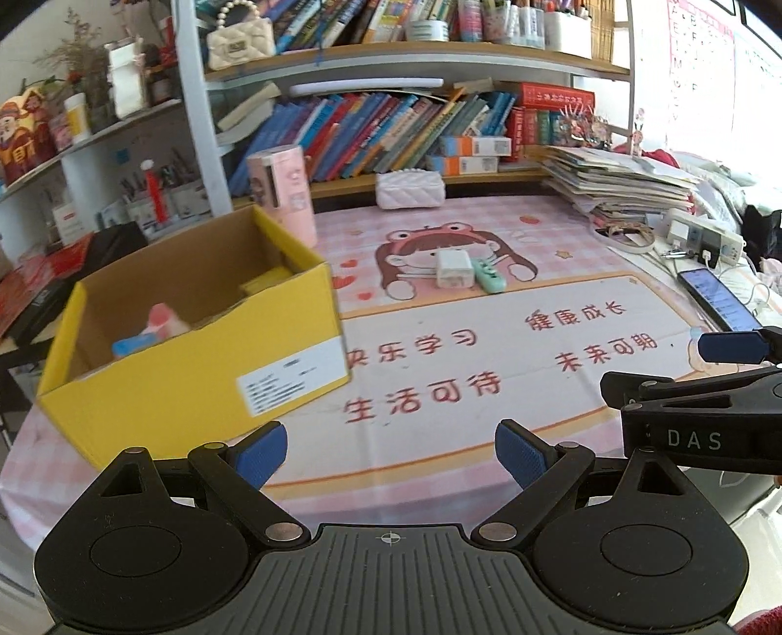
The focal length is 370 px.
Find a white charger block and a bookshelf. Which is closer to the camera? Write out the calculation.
White charger block: pixel (454, 268), depth: about 41.0 cm
Bookshelf: pixel (416, 58), depth: about 60.0 cm
Comparison: 41.0 < 60.0
Closer to the camera: white charger block
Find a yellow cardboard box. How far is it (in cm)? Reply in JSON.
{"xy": [195, 362], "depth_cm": 21.9}
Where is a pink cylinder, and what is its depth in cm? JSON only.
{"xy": [281, 193], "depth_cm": 45.8}
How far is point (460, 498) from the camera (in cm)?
22.6
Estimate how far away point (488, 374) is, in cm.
31.2
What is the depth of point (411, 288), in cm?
42.9
